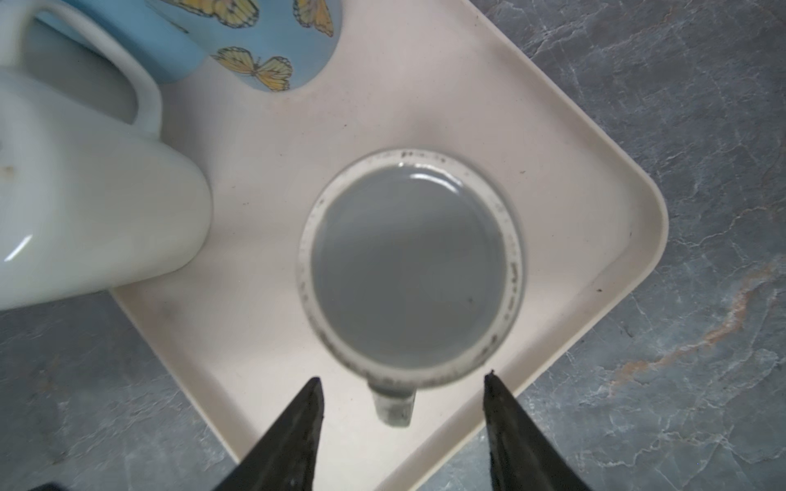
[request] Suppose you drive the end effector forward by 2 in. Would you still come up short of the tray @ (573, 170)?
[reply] yes
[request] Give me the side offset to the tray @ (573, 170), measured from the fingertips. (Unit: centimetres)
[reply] right: 9.6
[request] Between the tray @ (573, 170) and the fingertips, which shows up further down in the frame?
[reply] the fingertips
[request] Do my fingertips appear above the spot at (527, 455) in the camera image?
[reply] yes
